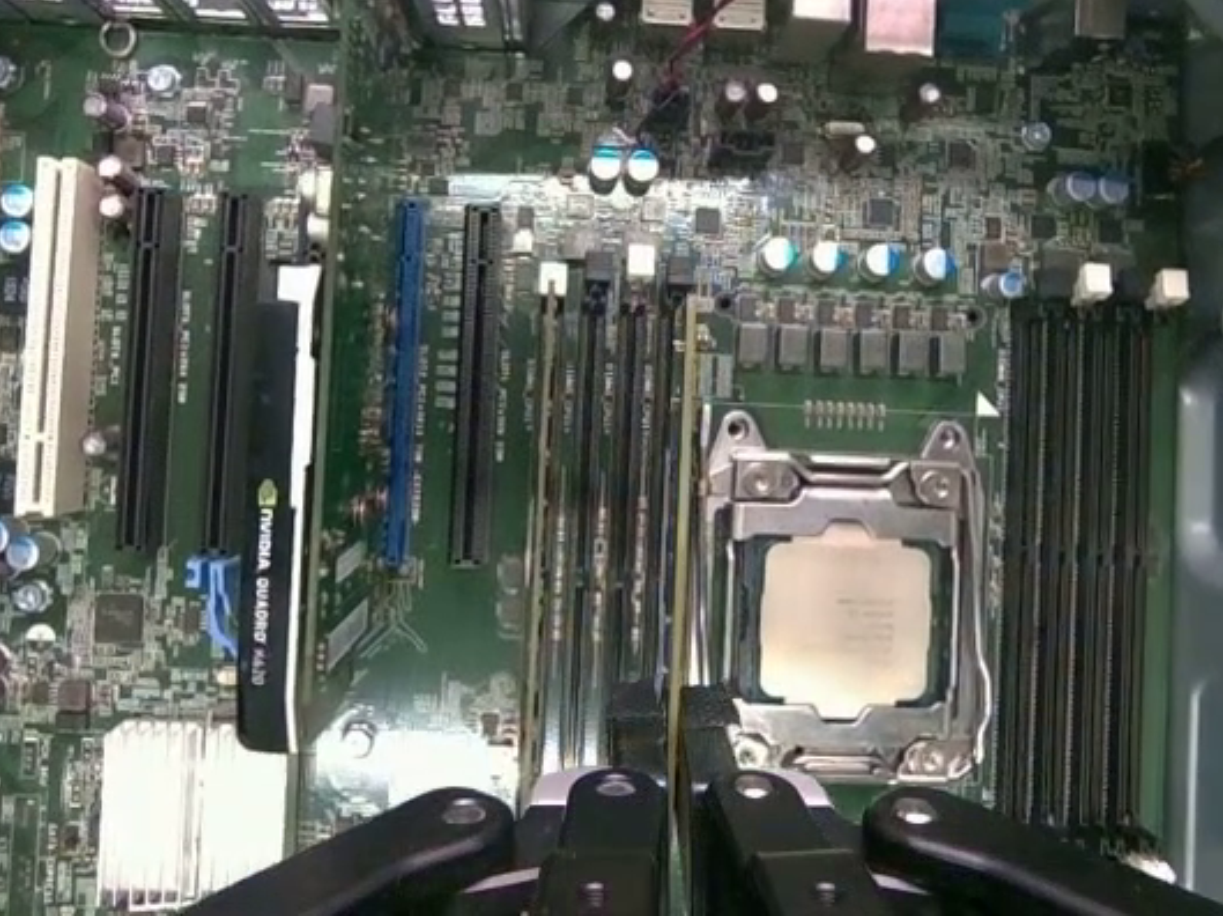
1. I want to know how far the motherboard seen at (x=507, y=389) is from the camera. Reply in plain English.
The z-distance from the camera to the motherboard seen at (x=507, y=389) is 0.235m.
